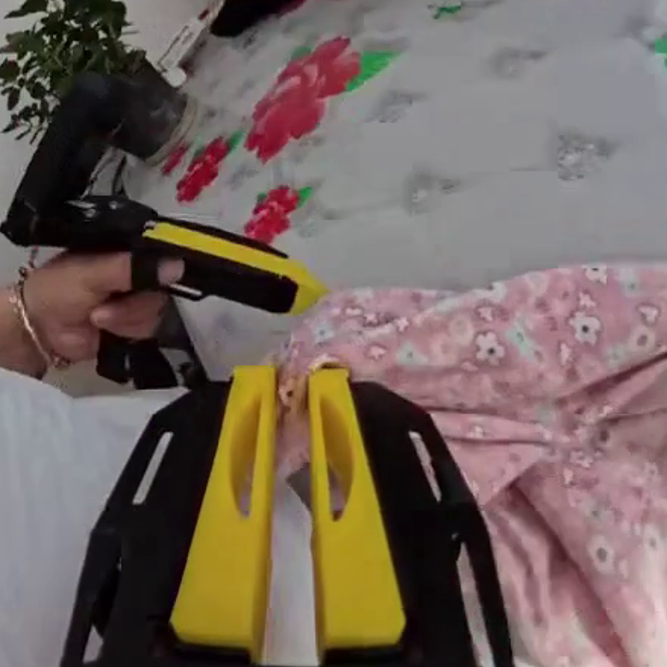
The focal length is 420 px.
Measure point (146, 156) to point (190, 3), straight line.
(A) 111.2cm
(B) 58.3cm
B
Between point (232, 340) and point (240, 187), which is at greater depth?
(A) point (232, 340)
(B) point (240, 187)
B
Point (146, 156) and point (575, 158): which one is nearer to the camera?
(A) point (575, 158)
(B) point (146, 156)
A
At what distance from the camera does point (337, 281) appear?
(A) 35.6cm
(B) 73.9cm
A
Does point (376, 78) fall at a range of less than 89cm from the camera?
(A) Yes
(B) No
A
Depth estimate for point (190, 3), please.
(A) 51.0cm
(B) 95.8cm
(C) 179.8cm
B
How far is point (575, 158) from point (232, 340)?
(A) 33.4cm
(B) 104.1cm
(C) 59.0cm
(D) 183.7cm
A
